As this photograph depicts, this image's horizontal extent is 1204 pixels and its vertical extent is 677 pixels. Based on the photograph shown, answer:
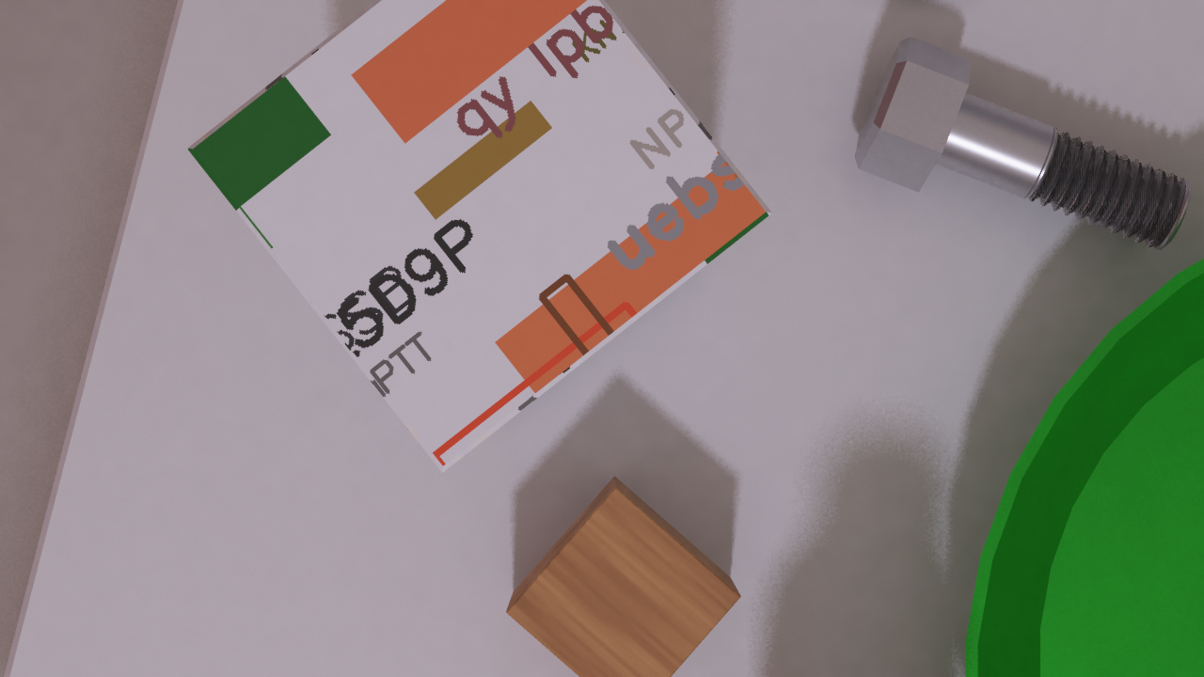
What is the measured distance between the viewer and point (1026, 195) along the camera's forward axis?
0.499 m

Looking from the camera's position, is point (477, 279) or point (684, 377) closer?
point (477, 279)

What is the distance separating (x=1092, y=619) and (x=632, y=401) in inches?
5.17

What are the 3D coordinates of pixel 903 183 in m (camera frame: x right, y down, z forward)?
(0.076, -0.039, 0.500)

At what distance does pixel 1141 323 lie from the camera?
47.3cm

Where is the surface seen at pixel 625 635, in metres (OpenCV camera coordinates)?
(0.006, 0.071, 0.476)

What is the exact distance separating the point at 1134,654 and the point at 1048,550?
0.121ft

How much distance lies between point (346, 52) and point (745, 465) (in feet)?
0.733

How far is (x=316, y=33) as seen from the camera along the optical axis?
0.517 metres

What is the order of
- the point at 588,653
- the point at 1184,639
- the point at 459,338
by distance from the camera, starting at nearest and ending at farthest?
the point at 459,338 → the point at 588,653 → the point at 1184,639

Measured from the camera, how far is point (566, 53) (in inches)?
12.72

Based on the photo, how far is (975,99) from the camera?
1.627 feet

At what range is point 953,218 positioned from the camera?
0.517 meters

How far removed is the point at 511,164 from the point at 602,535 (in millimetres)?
171

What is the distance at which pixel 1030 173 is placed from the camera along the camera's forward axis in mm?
492

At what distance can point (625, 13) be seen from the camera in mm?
517

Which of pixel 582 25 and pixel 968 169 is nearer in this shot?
pixel 582 25
